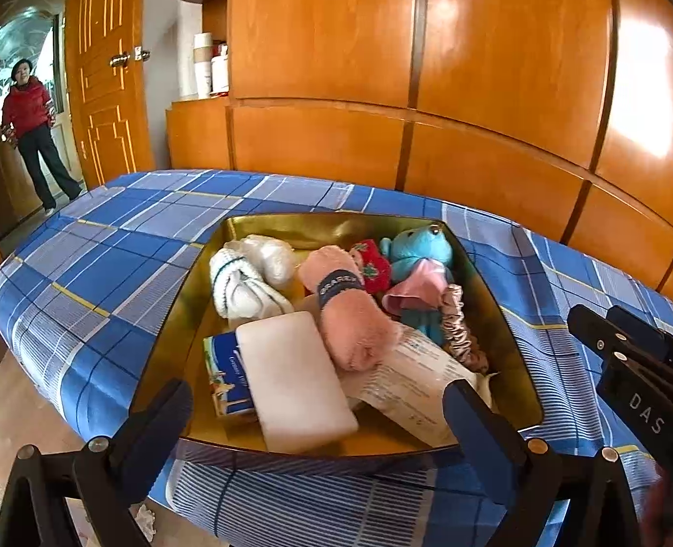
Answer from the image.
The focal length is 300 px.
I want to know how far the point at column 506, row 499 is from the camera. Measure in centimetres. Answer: 5.3 centimetres.
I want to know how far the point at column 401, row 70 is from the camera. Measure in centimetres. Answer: 44.0 centimetres.
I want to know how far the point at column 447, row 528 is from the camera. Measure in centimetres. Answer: 13.5 centimetres.
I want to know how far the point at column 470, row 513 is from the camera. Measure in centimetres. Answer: 14.2 centimetres.
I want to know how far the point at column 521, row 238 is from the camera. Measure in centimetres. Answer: 45.1 centimetres.
